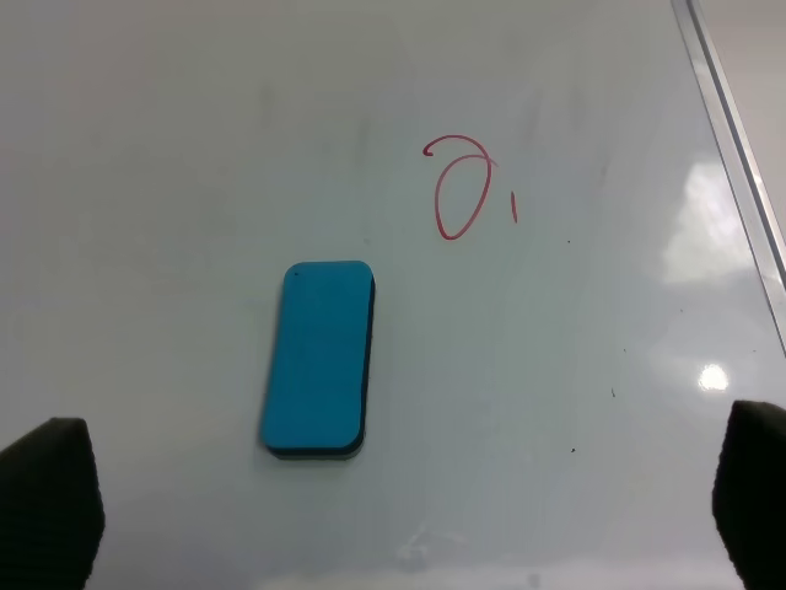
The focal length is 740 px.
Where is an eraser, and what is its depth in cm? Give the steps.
Pixel: (318, 357)
Edge pixels: (272, 356), (368, 363)
Apparent size = √((368 - 272)² + (363 - 356)²) = 96 px
True size ≈ 5.4 cm
Distance = focal length · true size / apparent size = 740 · 5.4 / 96 = 41.6 cm
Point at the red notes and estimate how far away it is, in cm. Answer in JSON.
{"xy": [462, 184], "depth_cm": 46.2}
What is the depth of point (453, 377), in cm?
38.2
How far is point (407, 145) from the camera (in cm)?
48.9
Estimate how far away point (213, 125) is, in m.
0.526
